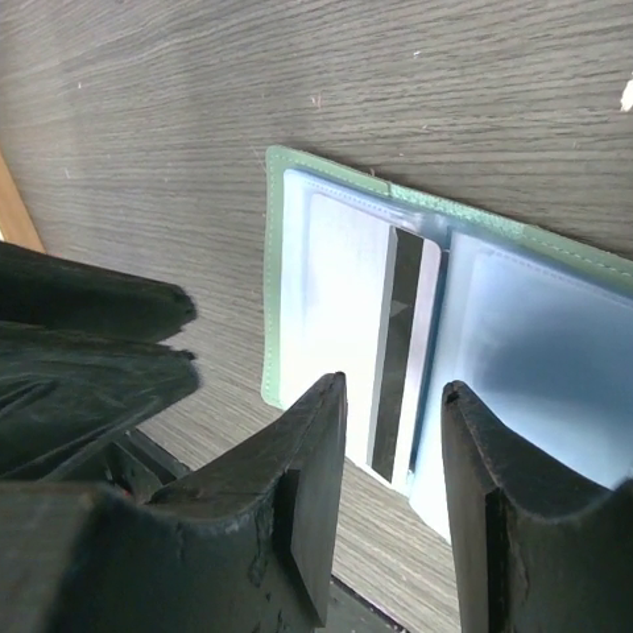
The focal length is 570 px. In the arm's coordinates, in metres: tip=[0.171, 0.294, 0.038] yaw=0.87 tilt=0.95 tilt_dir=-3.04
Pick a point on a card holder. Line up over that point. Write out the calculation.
Card holder: pixel (609, 355)
Going straight down, the gripper lands at: (452, 369)
Error right in the picture ≈ 0.045 m
Error up in the picture ≈ 0.015 m
Picture right, in the arm's axes = (cos(yaw), sin(yaw)) = (cos(0.87), sin(0.87)) = (0.645, 0.764)
Picture up, in the arm's axes = (-sin(yaw), cos(yaw)) = (-0.764, 0.645)
Move = error right × picture right + error up × picture up = 0.045 × (0.645, 0.764) + 0.015 × (-0.764, 0.645) = (0.018, 0.044) m
Goal = tip + move = (0.171, 0.294) + (0.018, 0.044) = (0.189, 0.338) m
Length of the move = √(0.018² + 0.044²) = 0.048 m
Already lined up (within 0.02 m)? 0.048 ≥ 0.02, so no
